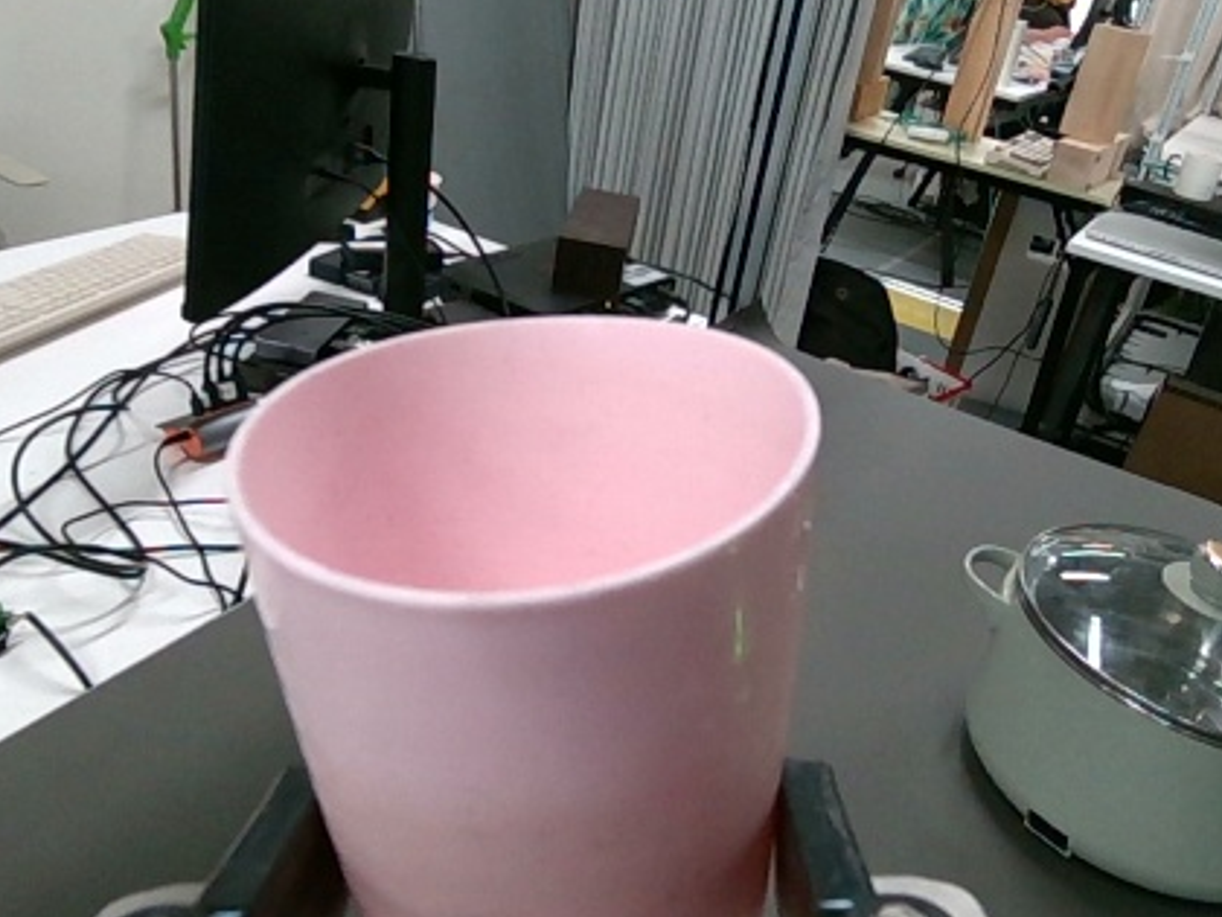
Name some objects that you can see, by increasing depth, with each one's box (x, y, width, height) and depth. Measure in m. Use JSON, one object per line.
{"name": "brown cardboard box", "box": [553, 186, 87, 117], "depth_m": 1.303}
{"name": "brown cardboard box", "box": [1047, 134, 82, 58], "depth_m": 2.526}

